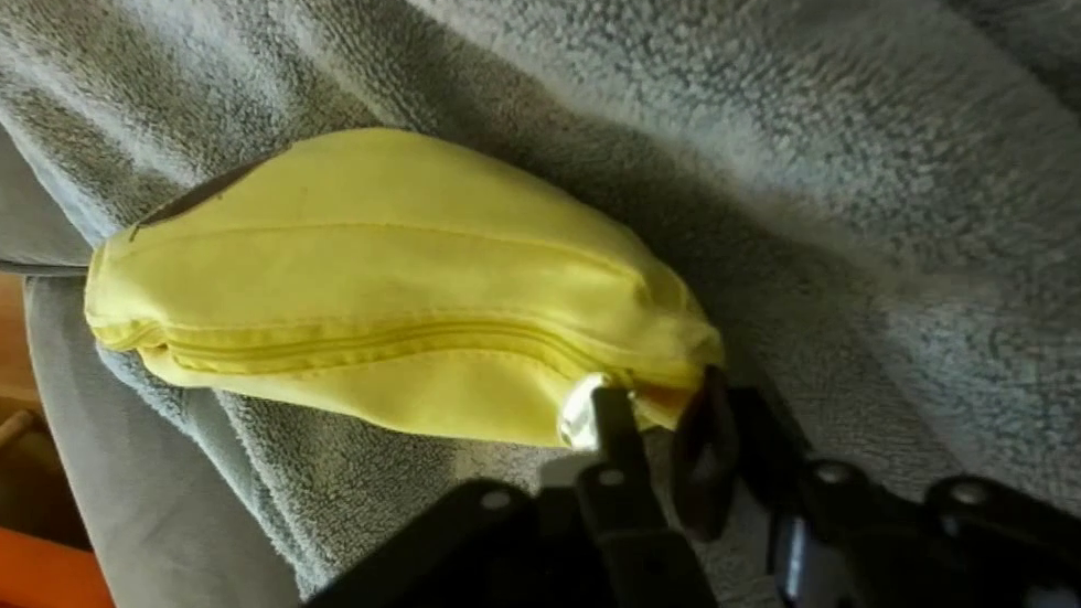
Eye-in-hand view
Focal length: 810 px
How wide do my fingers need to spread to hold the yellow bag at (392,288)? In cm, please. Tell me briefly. 7.4 cm wide.
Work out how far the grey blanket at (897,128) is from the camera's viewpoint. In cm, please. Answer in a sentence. Its depth is about 14.5 cm.
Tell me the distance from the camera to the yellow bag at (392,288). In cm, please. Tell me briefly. Around 19.1 cm.
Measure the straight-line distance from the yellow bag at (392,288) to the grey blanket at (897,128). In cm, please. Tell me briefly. Around 11.1 cm.
